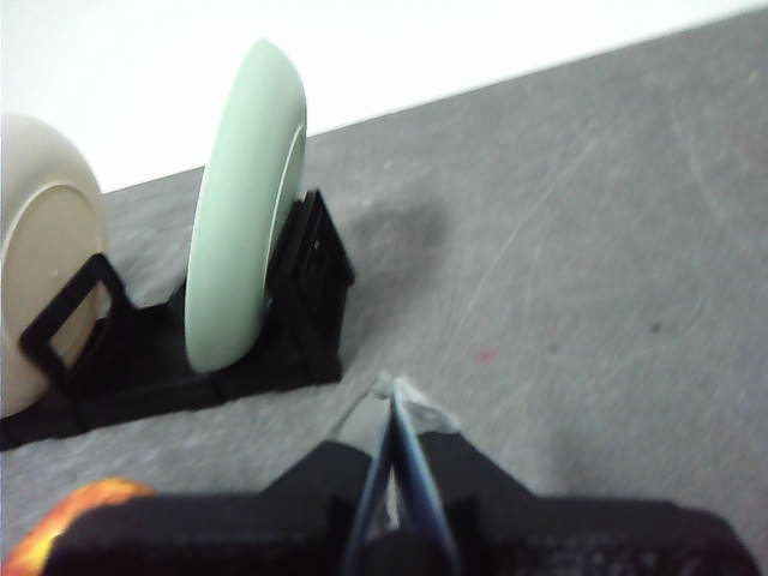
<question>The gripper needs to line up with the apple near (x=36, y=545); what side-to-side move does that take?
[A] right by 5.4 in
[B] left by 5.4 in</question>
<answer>B</answer>
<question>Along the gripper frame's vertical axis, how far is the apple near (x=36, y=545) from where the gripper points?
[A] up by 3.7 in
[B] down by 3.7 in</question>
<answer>B</answer>
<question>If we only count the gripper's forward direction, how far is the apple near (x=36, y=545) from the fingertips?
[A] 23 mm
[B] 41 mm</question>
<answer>B</answer>
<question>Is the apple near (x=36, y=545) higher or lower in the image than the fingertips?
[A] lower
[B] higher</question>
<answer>A</answer>
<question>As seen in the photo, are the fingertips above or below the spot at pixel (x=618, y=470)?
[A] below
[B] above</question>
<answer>B</answer>
